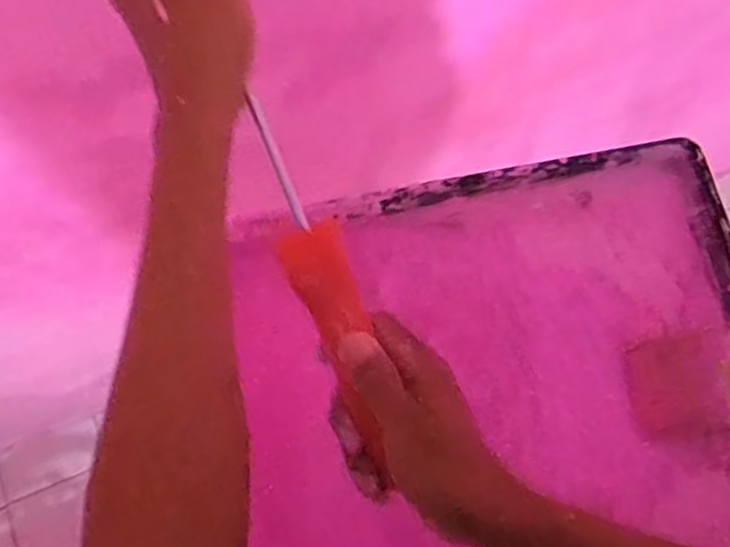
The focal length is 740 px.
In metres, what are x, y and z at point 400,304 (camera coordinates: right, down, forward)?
(0.025, 0.021, 0.519)

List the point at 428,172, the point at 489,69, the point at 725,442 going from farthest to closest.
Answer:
the point at 428,172, the point at 489,69, the point at 725,442

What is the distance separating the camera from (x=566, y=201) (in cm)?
52.8

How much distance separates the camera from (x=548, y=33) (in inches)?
49.51

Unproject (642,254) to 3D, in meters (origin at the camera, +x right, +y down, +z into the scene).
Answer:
(0.193, -0.013, 0.508)

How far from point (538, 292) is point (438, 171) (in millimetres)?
982

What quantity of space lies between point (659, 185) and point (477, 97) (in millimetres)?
883

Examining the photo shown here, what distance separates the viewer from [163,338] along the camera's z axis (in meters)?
0.342

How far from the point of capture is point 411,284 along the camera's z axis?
1.713ft

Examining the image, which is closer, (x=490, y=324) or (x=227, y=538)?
(x=227, y=538)

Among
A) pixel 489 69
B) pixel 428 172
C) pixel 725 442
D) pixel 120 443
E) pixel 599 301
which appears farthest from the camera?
pixel 428 172

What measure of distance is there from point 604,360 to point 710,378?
2.56 inches

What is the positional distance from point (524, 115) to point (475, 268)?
100.3 centimetres

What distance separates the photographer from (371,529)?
492 millimetres

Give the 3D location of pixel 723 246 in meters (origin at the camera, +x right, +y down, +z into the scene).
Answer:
(0.239, -0.018, 0.488)

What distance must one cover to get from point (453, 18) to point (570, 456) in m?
0.785

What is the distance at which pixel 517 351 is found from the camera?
0.510 m

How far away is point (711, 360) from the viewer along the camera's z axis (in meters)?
0.473

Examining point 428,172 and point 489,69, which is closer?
point 489,69

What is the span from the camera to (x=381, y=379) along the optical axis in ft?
1.209

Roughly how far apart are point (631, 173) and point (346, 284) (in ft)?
0.838

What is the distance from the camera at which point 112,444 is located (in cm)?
33.2

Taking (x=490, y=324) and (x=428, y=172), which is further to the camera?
(x=428, y=172)
